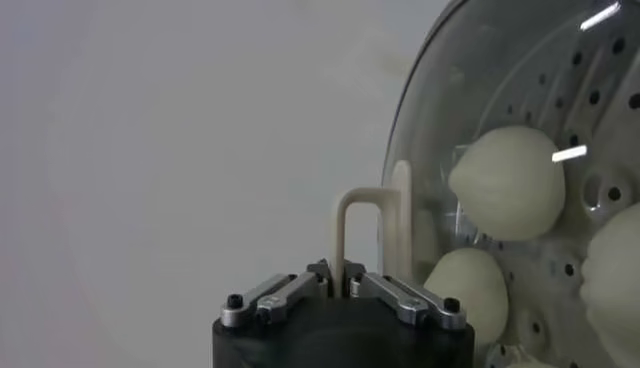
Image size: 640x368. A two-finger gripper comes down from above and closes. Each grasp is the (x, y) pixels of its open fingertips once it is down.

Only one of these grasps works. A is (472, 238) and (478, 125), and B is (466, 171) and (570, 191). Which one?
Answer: B

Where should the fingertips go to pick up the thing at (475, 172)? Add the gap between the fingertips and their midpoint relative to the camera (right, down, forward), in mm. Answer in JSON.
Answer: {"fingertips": [[506, 120], [507, 248]], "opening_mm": 90, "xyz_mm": [130, -1, 229]}

